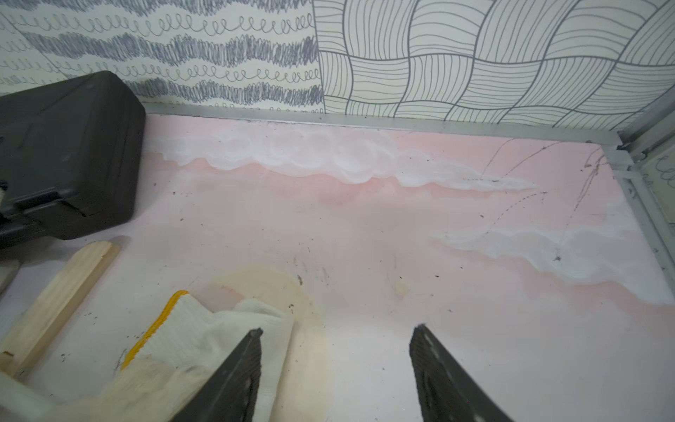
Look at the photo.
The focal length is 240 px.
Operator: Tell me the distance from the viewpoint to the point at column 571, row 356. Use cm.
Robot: 17.7 cm from the camera.
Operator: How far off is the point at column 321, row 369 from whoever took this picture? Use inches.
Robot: Its depth is about 7.2 in.
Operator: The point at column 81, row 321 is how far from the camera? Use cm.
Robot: The camera is 21.3 cm from the point at column 81, row 321.
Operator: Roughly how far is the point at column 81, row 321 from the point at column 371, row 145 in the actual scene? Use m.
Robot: I get 0.331 m.
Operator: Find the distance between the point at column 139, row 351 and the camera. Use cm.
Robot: 18.7 cm.
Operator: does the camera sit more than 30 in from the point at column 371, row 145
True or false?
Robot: False.
